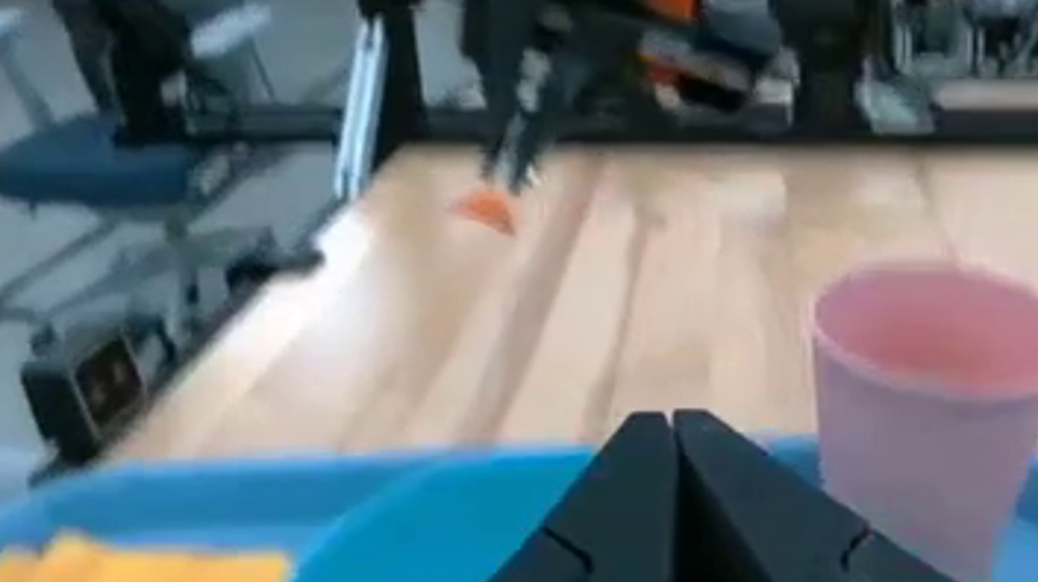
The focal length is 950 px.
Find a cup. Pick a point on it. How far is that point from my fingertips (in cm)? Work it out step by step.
Where the fingertips would meet: at (664, 445), depth ≈ 10.9 cm
Cup: at (942, 339), depth ≈ 33.4 cm
Ahead = object depth - fingertip depth = 33.4 - 10.9 = 22.5 cm
Right of the fingertips ≈ 12.0 cm
Down from the fingertips ≈ 0.1 cm
Distance = sqrt(ahead^2 + right^2 + down^2) = sqrt(22.5^2 + 12.0^2 + 0.1^2) = 25.5 cm
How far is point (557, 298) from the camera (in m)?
0.561
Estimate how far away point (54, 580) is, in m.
0.351
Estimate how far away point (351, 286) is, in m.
0.593
